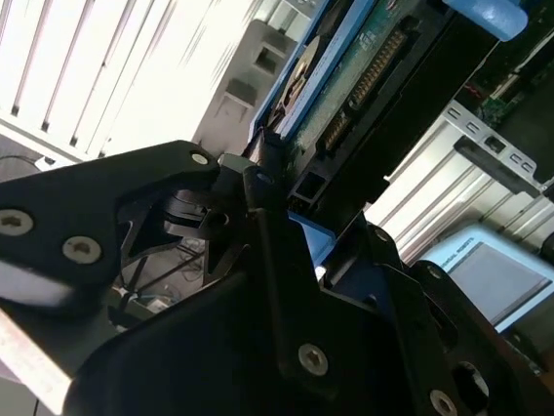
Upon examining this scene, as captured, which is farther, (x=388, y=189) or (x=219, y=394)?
(x=388, y=189)

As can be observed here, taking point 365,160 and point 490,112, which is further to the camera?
point 490,112

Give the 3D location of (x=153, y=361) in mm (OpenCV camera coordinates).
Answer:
(-19, 23, 60)

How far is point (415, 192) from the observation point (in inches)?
22.01

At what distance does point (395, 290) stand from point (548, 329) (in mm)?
2360

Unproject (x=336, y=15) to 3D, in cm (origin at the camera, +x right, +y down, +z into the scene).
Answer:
(2.4, -8.0, 15.7)

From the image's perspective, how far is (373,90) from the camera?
10.9 centimetres

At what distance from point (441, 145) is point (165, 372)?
0.53m

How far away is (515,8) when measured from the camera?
8.9 centimetres

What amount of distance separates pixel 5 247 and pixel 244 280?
0.142 ft

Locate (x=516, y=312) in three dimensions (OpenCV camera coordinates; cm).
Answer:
(40.8, 17.9, 65.9)

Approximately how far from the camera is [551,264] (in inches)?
23.81

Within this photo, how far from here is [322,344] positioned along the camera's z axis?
69 mm

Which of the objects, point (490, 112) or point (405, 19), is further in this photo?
point (490, 112)

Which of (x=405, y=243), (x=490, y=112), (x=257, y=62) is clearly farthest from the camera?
(x=405, y=243)

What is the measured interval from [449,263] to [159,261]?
1376 mm

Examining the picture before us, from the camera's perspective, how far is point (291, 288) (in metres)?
0.08

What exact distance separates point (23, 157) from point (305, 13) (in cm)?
158.6

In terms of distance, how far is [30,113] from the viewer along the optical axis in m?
0.51

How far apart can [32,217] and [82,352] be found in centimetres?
2.6

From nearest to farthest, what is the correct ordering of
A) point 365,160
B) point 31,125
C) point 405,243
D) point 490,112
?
point 365,160 < point 490,112 < point 31,125 < point 405,243

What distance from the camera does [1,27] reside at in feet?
1.47

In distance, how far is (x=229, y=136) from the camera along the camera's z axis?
506mm
